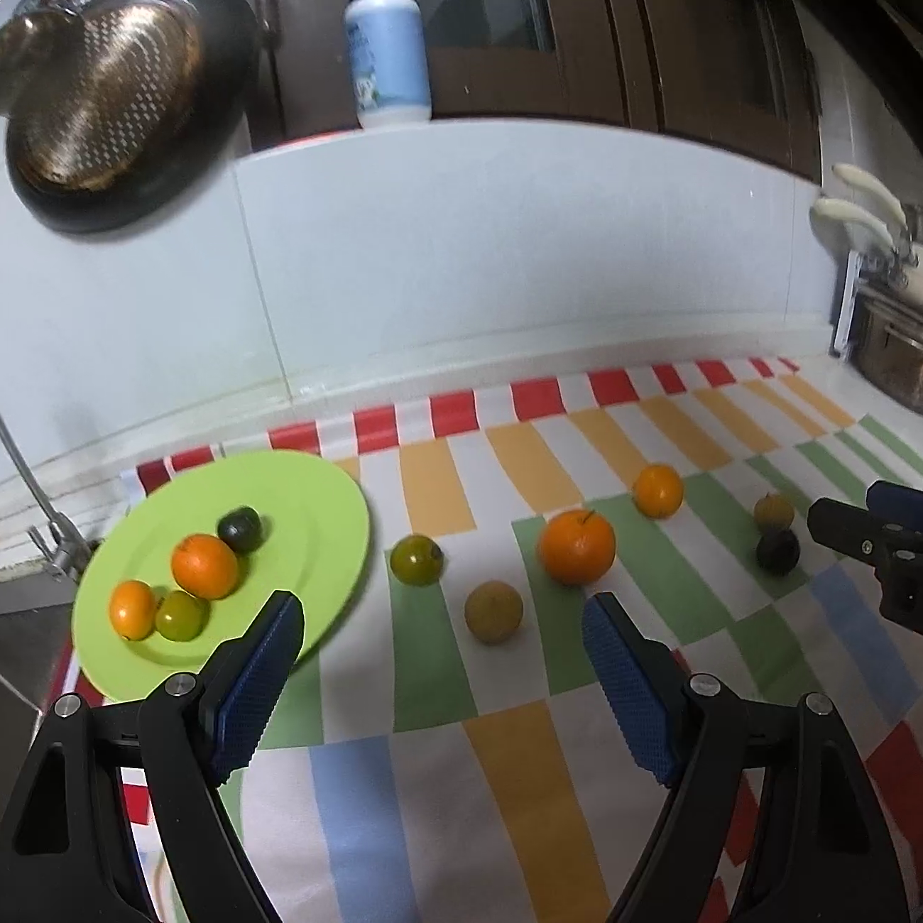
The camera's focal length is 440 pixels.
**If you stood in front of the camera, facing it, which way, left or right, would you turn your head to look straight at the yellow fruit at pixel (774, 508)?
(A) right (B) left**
(B)

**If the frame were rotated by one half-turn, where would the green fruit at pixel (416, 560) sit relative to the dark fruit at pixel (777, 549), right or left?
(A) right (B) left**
(A)

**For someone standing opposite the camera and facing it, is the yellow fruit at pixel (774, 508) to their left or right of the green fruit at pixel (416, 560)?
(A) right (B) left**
(B)

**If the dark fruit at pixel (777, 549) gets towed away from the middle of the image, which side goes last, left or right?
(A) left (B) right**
(A)

